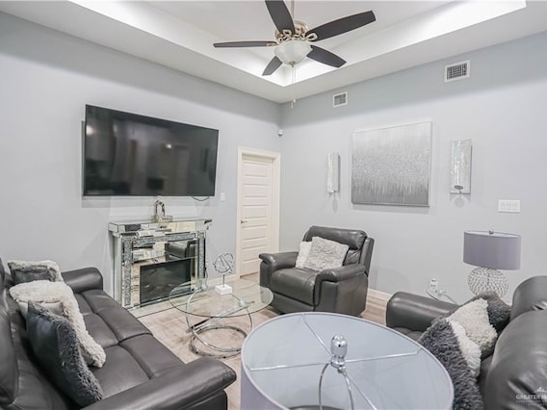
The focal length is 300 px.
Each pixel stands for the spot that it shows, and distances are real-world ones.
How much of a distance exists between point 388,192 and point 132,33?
3.56 metres

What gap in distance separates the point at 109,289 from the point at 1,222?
4.21 ft

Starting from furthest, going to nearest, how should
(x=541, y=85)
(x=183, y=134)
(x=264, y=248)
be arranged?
(x=264, y=248) → (x=183, y=134) → (x=541, y=85)

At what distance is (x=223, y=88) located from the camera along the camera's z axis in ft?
15.1

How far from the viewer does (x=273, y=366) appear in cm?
76

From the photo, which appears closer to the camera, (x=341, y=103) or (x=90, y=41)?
(x=90, y=41)

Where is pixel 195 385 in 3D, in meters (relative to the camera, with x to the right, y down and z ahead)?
(-0.32, 0.72, 1.21)

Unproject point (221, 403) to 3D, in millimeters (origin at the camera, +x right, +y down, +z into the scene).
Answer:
(-219, 840, 1276)

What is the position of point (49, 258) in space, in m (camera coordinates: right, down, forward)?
(-2.35, 0.56, 3.10)

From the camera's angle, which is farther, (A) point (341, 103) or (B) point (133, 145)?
(A) point (341, 103)

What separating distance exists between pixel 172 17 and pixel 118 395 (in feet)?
11.7

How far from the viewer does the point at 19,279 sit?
2.24 meters

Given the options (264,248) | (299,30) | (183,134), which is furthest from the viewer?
(264,248)

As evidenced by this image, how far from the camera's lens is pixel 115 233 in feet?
11.3

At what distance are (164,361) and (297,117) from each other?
4.44m

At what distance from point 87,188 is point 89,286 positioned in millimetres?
1115

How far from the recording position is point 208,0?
3039 mm

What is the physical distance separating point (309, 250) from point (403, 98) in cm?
234

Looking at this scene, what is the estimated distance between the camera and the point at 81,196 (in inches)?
130

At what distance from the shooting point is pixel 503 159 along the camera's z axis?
3.31 metres

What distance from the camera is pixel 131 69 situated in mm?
3629

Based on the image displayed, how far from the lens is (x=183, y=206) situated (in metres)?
4.19

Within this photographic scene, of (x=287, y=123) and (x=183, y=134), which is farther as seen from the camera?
(x=287, y=123)
